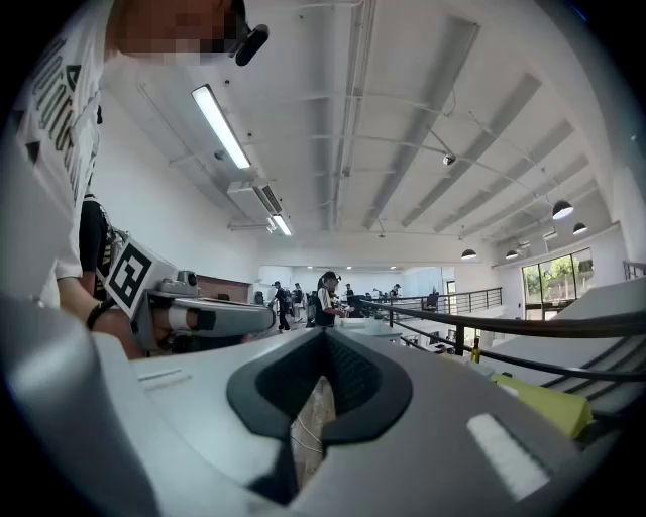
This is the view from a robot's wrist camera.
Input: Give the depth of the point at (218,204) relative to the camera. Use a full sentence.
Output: Seen from the camera, the point at (218,204) lies at a depth of 333 cm.
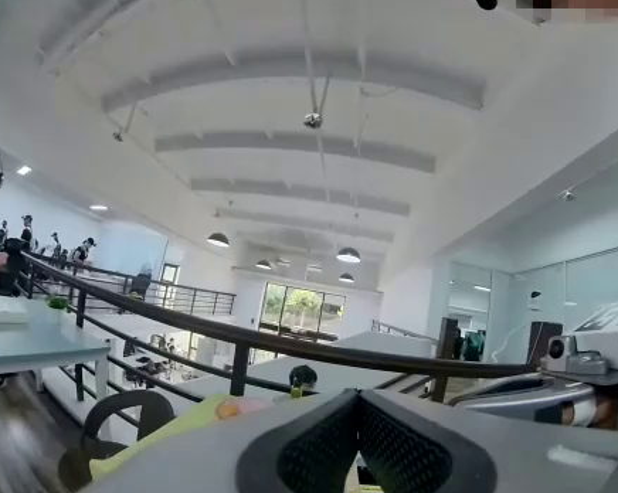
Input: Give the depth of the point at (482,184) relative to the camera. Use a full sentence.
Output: Seen from the camera, the point at (482,184) lies at a depth of 171 cm.
